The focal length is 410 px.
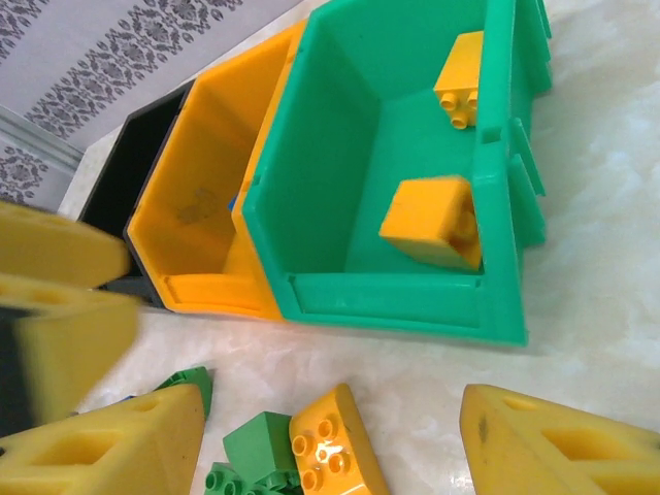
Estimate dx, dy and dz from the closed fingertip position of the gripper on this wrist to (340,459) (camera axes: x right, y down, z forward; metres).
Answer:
(0.004, 0.057, 0.086)

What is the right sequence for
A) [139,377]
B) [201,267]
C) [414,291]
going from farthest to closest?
[139,377]
[201,267]
[414,291]

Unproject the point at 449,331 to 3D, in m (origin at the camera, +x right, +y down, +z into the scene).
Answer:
(0.047, 0.032, 0.161)

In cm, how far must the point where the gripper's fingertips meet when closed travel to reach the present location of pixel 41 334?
7.3

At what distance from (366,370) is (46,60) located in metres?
0.67

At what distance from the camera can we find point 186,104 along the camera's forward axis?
1.009 ft

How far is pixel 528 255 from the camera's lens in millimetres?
188

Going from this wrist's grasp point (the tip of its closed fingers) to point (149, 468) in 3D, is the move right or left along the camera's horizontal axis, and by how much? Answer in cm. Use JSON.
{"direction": "left", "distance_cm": 3.1}

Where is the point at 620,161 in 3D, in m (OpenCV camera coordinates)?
(0.130, -0.041, 0.180)

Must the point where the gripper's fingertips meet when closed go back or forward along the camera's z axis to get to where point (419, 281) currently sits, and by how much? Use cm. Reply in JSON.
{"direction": "forward", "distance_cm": 7.1}

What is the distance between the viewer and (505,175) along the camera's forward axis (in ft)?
0.41

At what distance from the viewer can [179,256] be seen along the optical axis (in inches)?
11.59

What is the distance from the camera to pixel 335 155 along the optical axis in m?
0.24

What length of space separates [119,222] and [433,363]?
1.046 ft

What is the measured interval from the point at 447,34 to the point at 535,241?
128mm

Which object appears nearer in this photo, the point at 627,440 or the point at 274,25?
the point at 627,440

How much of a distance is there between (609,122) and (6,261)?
0.27 m

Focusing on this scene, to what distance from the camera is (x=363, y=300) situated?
0.18 m

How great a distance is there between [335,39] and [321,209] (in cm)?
10.6

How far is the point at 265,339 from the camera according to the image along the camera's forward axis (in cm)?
26.8

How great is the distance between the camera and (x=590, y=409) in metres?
0.15

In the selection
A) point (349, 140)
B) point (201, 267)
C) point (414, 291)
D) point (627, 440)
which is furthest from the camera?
point (201, 267)

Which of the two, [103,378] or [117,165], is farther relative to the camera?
[117,165]

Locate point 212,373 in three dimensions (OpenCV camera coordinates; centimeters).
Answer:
(-8.3, 8.6, 28.5)

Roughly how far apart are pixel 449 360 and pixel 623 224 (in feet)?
0.31

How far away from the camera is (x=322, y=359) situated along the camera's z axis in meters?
0.23

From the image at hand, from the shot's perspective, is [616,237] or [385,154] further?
[385,154]
